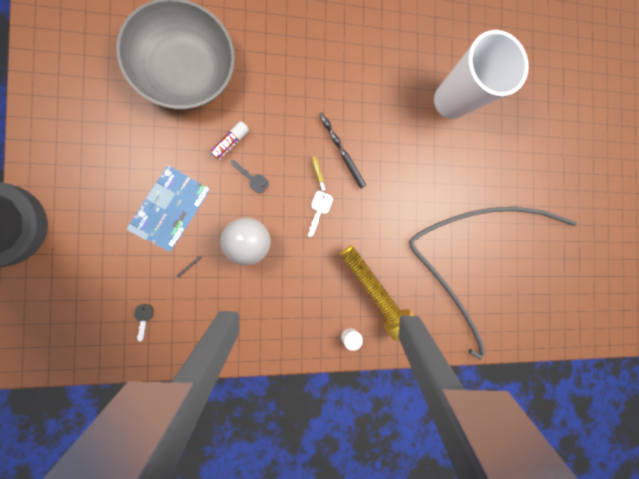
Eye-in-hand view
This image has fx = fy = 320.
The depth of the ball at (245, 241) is 32.6 cm.
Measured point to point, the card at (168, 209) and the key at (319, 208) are 17.6 cm apart.
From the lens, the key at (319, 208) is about 39.1 cm away.
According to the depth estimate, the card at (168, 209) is 36.5 cm from the camera.
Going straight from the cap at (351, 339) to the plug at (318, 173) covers 20.4 cm.
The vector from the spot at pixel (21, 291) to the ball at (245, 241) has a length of 24.8 cm.
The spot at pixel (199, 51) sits 37.1 cm from the camera.
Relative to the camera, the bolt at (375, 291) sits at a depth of 37.7 cm.
